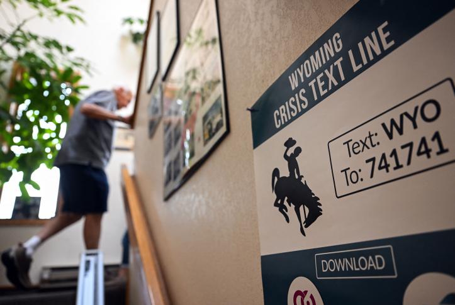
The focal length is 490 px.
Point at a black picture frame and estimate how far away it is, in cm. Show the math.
Pixel: (156, 47)
Endpoints: (149, 92), (157, 11)
Apparent size = √((157 - 149)² + (92 - 11)²) = 81 px
Real size ≈ 60.9 cm
Distance from the camera = focal length × real size / apparent size = 490 × 60.9 / 81 = 368.4 cm
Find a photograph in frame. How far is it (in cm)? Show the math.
Pixel: (155, 108)
Endpoints: (151, 138), (158, 81)
Apparent size = √((158 - 151)² + (138 - 81)²) = 57 px
Real size ≈ 40.8 cm
Distance from the camera = focal length × real size / apparent size = 490 × 40.8 / 57 = 350.7 cm
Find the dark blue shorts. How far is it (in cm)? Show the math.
Pixel: (84, 188)
Endpoints: (63, 165), (103, 212)
Apparent size = √((103 - 63)² + (212 - 165)²) = 62 px
Real size ≈ 46.2 cm
Distance from the camera = focal length × real size / apparent size = 490 × 46.2 / 62 = 365.1 cm
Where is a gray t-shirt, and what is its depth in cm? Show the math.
Pixel: (89, 134)
Endpoints: (76, 163), (109, 90)
Apparent size = √((109 - 76)² + (163 - 90)²) = 80 px
Real size ≈ 61.4 cm
Distance from the camera = focal length × real size / apparent size = 490 × 61.4 / 80 = 376.1 cm
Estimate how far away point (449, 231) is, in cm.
152.7
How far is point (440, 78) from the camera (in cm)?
156.3
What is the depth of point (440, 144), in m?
1.551
